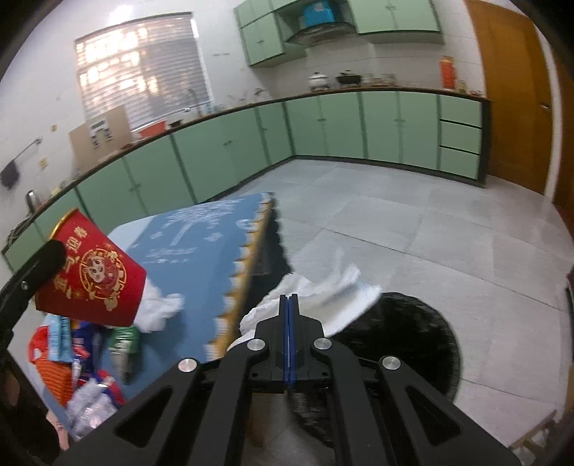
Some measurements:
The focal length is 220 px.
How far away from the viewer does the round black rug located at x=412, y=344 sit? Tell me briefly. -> Depth: 40.9 cm.
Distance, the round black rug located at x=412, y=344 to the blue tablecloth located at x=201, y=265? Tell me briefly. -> Close to 47.1 cm.
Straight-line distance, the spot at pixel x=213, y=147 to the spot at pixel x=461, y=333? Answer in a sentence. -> My estimate is 214.5 cm.
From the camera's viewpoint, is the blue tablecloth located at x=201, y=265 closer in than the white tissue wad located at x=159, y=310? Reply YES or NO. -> NO
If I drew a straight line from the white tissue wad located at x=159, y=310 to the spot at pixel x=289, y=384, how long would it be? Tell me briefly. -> 20.2 cm
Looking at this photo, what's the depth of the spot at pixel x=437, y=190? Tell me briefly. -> Roughly 141.2 cm from the viewpoint.
